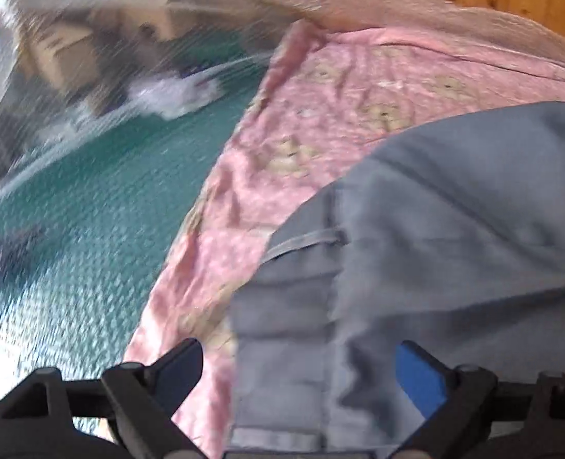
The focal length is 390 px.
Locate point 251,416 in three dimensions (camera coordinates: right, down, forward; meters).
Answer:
(-0.017, 0.095, 0.182)

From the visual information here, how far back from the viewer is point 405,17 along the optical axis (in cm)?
47.1

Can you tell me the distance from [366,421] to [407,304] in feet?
0.20

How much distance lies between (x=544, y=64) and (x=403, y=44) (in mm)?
223

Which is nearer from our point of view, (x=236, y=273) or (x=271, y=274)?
(x=271, y=274)

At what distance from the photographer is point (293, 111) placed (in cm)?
39.7

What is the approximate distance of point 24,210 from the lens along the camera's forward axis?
347 millimetres

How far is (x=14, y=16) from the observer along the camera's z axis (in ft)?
1.14

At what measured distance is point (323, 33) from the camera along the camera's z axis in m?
0.51

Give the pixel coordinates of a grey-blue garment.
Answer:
[503,238]

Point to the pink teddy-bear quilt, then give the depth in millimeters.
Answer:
[348,78], 439 millimeters

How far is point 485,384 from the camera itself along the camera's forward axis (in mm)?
81

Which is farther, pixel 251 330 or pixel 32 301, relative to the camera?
pixel 32 301

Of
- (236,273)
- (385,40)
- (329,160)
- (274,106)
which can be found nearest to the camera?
(236,273)

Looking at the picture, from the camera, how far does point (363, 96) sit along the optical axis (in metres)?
0.41

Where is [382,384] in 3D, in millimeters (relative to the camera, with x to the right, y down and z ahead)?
(50, 76, 177)

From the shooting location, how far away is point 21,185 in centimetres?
36.7

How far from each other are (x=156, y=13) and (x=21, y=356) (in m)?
0.45

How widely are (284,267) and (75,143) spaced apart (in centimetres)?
34.3
